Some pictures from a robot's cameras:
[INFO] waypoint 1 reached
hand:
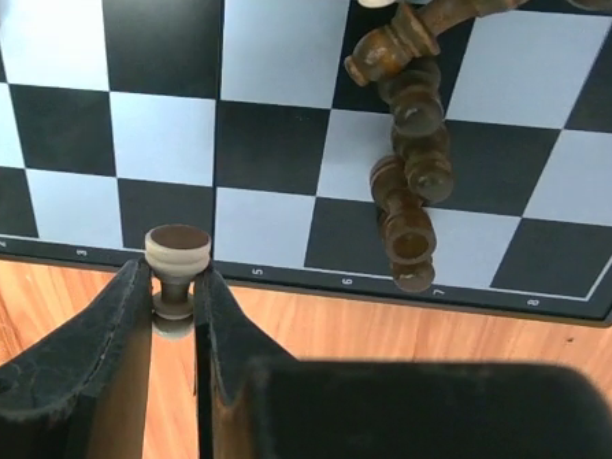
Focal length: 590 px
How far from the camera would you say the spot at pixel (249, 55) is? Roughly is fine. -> Roughly 16 centimetres.
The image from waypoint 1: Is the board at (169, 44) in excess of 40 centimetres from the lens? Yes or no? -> no
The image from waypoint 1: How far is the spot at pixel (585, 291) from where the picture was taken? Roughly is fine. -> It's 22 centimetres away.
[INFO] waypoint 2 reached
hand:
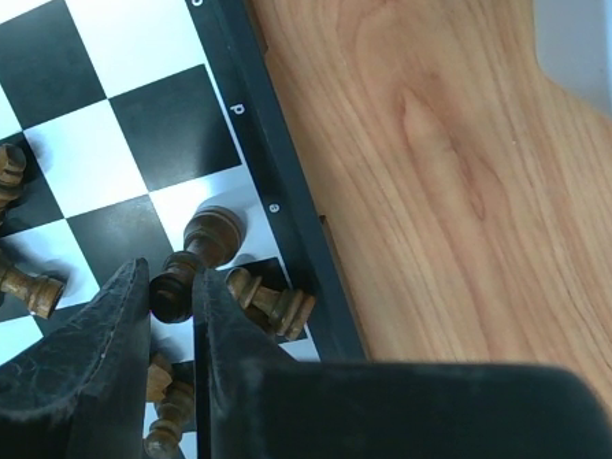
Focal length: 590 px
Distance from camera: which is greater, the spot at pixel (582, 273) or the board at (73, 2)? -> The spot at pixel (582, 273), it's more distant.
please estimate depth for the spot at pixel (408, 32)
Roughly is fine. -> Somewhere near 17 centimetres.
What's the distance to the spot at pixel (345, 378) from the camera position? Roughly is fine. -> Roughly 4 centimetres from the viewpoint.
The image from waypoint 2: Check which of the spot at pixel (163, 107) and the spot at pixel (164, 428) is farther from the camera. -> The spot at pixel (164, 428) is farther.
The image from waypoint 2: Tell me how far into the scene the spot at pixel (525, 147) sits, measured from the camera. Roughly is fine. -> I'd estimate 18 centimetres.
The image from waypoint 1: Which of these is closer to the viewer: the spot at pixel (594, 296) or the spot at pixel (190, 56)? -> Closer: the spot at pixel (190, 56)
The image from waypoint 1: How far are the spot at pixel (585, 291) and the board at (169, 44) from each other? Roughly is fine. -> Somewhere around 16 centimetres.
